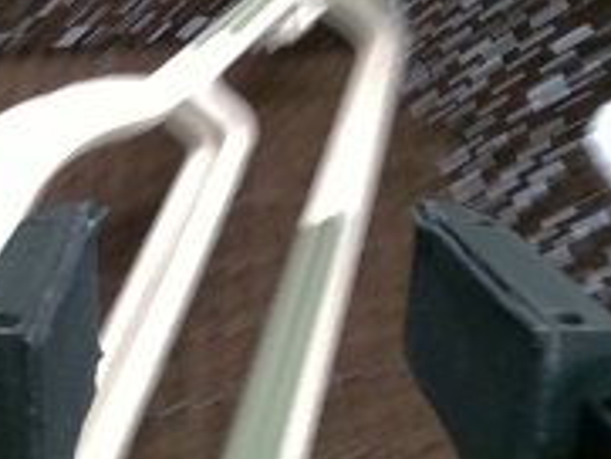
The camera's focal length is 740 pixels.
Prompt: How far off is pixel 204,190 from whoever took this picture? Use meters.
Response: 0.244 m

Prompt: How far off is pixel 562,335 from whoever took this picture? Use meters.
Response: 0.076 m

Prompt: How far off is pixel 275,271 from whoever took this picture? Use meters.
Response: 0.285 m

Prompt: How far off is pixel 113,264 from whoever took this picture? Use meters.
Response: 0.270 m

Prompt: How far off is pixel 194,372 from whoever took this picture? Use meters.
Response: 0.253 m

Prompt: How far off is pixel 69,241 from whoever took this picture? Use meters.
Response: 0.089 m

